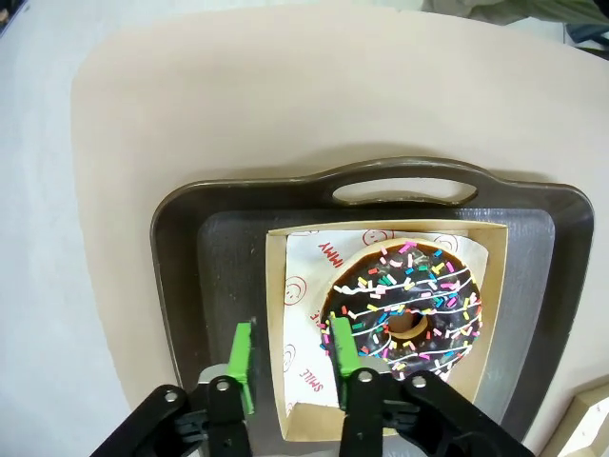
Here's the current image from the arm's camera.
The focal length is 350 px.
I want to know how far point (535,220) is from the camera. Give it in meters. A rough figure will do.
0.20m
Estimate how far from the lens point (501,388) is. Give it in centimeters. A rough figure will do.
24cm
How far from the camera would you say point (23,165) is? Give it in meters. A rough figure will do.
0.62m
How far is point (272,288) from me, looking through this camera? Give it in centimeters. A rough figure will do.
19cm
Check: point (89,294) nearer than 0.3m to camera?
nope
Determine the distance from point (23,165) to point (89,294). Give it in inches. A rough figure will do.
14in
